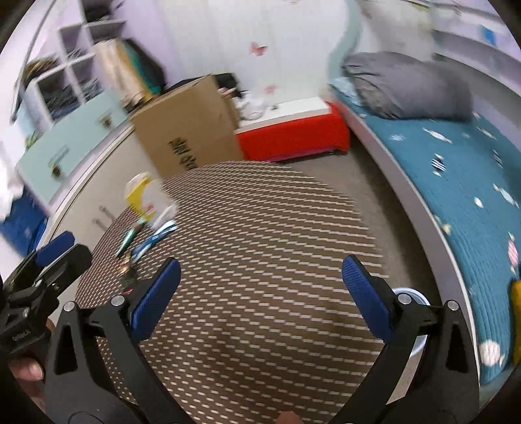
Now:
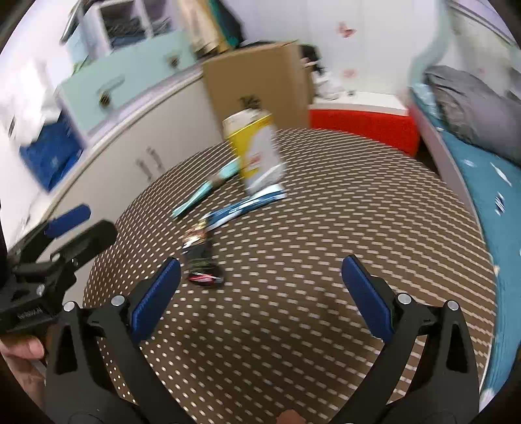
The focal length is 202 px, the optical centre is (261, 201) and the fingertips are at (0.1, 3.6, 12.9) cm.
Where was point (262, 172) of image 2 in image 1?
[160, 213]
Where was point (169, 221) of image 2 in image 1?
[113, 261]
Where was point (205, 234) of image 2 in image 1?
[131, 265]
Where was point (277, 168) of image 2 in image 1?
[171, 208]
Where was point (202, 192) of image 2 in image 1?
[130, 237]
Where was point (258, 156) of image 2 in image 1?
[151, 204]
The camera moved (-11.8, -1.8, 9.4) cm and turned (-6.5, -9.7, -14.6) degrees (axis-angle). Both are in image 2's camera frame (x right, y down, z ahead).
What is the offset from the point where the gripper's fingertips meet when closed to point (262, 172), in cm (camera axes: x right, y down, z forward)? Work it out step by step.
Match in image 1: (160, 213)
Lens distortion: too large to triangulate
Depth by eye ≈ 24.2 cm
Right of the camera = (x − centre x) × depth / focal length = (262 − 261) × 24.2 / 202 = 0.1 cm
Down from the camera = (y − centre y) × depth / focal length = (172 − 201) × 24.2 / 202 = -3.5 cm
From the fingertips = (right, down, depth) − fingertips = (0.1, -3.5, 24.2) − (0.1, 3.6, 12.9) = (0.0, -7.1, 11.3) cm
Between the fingers? no
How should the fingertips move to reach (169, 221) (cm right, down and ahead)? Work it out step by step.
Match in image 1: (113, 261)
Lens distortion: too large to triangulate
Depth by eye ≈ 26.0 cm
Right of the camera ≈ -13.0 cm
Down from the camera ≈ 2.8 cm
From the fingertips = (right, down, depth) − fingertips = (-13.0, 2.8, 26.0) − (0.1, 3.6, 12.9) = (-13.1, -0.8, 13.1) cm
Between the fingers? no
